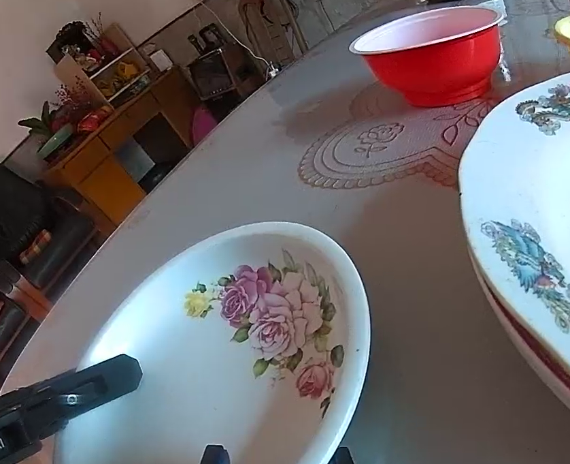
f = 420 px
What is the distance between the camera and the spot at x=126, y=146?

117.5 in or so.

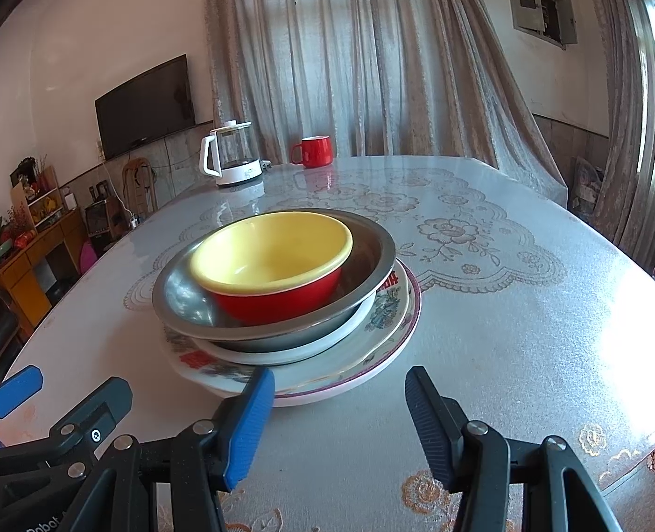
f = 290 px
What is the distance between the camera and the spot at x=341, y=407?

6.4 in or so.

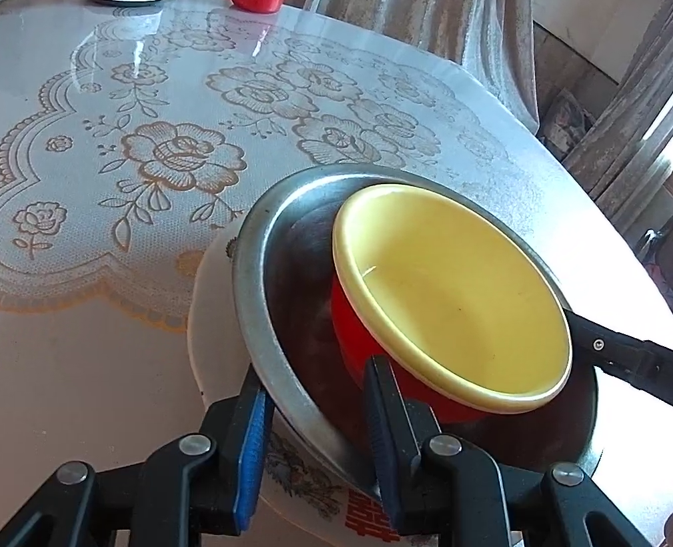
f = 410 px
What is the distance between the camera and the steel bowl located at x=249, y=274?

5.0 in or so.

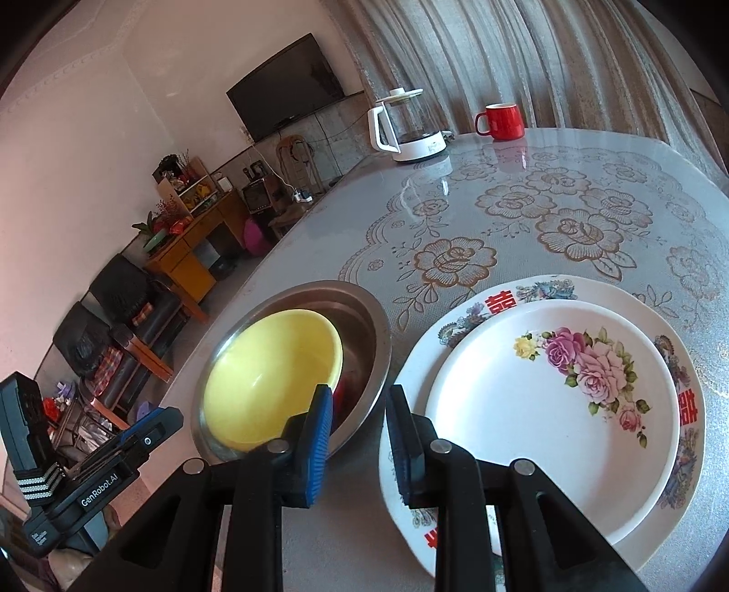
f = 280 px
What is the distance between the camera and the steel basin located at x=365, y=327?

7.9 in or so.

